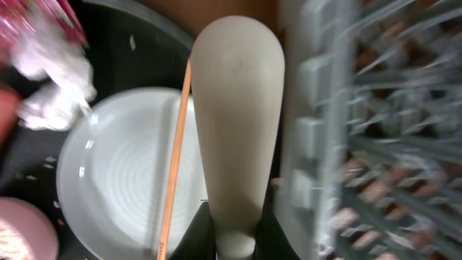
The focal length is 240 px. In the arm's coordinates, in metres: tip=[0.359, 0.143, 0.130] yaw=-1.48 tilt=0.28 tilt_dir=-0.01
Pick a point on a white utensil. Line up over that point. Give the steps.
White utensil: at (234, 109)
Spot straight below the gripper: (225, 143)
Offset right in the picture ≈ 0.001 m
Offset up in the picture ≈ 0.045 m
Picture right, in the arm's axes = (cos(yaw), sin(yaw)) = (cos(-1.48), sin(-1.48)) = (0.091, -0.996)
Picture up, in the arm's axes = (-sin(yaw), cos(yaw)) = (0.996, 0.091)
Move = offset right × picture right + offset up × picture up = 0.001 × (0.091, -0.996) + 0.045 × (0.996, 0.091) = (0.045, 0.003) m
Target = tip + move = (0.359, 0.143) + (0.045, 0.003) = (0.404, 0.146) m
Length of the move = √(0.045² + 0.003²) = 0.045 m
Lined up before the move (within 0.02 m)? 0.045 ≥ 0.02, so no
